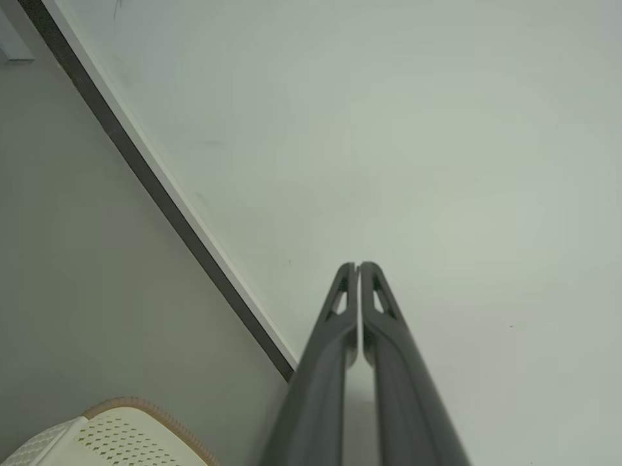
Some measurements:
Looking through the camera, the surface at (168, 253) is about 68.4 cm away.
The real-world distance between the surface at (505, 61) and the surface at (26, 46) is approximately 77.0 cm.
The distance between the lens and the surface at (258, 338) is 80.4 cm.
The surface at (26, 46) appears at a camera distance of 55.0 cm.
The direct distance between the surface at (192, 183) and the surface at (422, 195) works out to 45.9 cm.
